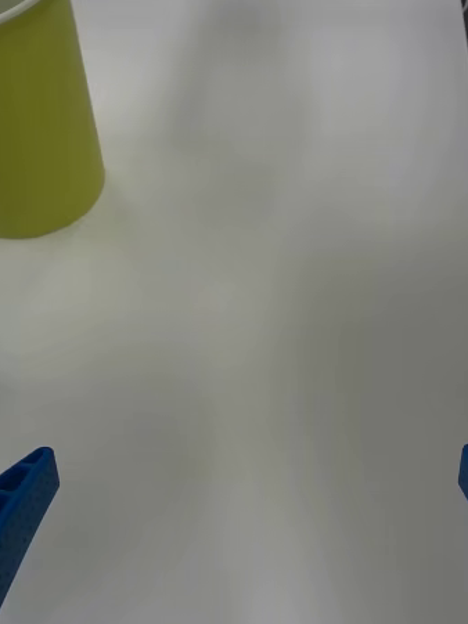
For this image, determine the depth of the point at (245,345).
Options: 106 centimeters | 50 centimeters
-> 50 centimeters
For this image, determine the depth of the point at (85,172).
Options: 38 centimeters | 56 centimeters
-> 56 centimeters
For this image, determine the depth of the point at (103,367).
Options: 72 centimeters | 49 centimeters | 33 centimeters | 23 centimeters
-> 49 centimeters
